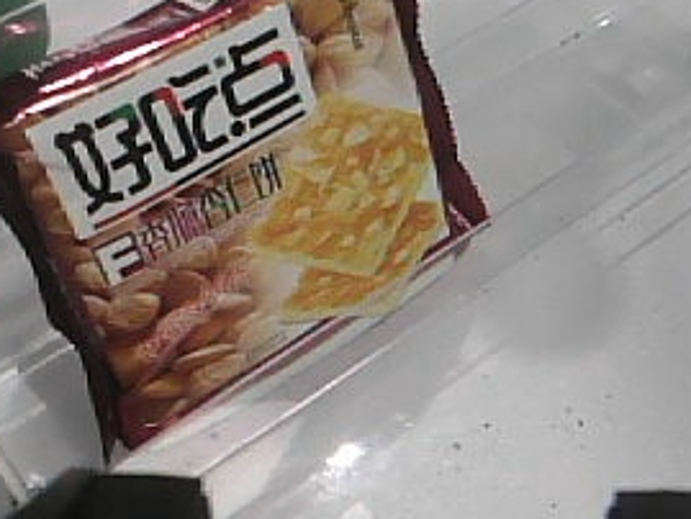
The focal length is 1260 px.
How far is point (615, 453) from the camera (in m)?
0.398
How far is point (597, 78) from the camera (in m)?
0.508
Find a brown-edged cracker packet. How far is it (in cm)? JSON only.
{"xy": [224, 178], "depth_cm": 35.8}
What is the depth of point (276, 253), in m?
0.380
